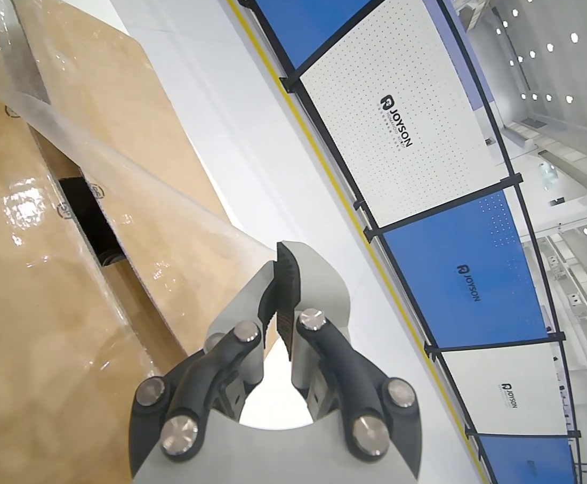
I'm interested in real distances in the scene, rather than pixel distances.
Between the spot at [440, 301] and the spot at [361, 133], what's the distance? Best guess: 1.71 m.
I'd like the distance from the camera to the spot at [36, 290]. The spot at [36, 290] sits about 0.12 m away.
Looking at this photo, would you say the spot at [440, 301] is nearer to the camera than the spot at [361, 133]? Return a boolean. false
